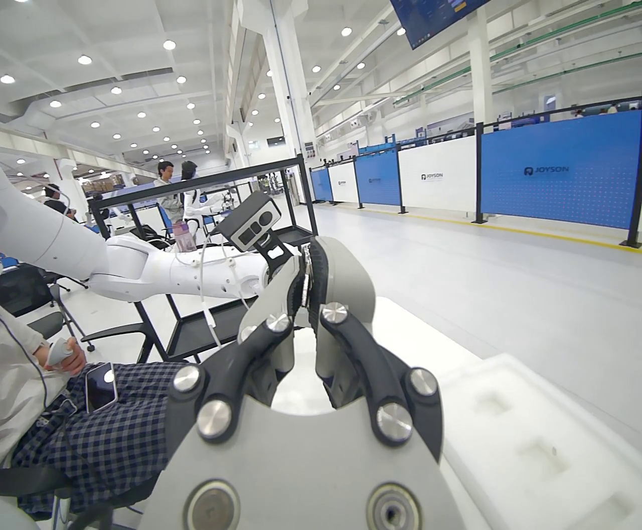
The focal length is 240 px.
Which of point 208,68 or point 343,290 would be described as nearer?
point 343,290

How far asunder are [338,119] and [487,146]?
14.055ft

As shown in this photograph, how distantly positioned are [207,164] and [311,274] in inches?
287.09

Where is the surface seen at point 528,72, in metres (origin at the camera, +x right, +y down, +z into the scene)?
(3.476, -2.900, 3.314)

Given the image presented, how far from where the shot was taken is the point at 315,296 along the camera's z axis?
0.115 meters

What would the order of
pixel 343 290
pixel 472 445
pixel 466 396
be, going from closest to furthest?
pixel 343 290
pixel 472 445
pixel 466 396

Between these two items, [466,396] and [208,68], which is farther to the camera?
[208,68]

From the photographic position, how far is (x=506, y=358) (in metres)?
0.409

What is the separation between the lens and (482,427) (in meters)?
0.322

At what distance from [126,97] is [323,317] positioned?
6.757 metres

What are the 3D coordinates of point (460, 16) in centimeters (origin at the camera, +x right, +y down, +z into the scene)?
(201.2, -315.2, 279.9)

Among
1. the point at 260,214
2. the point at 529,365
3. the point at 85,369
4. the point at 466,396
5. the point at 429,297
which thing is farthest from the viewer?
the point at 429,297

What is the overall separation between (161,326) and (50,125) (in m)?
5.631

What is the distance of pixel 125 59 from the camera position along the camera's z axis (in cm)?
374.2

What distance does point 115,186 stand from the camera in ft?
17.710

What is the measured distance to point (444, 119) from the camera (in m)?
4.542

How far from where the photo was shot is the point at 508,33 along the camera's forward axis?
10.486 feet

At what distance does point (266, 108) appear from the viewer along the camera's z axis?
582.2 centimetres

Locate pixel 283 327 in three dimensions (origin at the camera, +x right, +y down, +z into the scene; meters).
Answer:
(-0.009, 0.025, 0.083)

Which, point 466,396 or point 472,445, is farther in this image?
point 466,396

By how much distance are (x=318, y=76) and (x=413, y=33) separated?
2738mm

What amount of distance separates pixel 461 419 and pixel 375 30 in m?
5.950

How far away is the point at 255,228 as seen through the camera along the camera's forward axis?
10.69 inches
